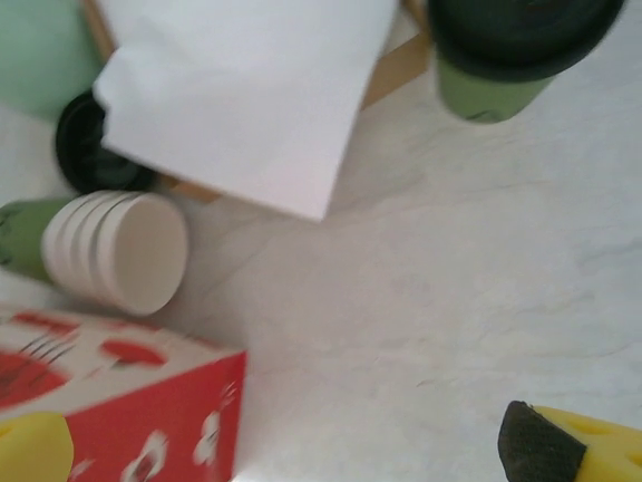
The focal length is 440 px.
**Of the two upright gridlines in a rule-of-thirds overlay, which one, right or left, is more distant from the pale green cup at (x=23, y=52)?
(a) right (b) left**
a

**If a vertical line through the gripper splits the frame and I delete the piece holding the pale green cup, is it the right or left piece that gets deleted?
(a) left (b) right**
a

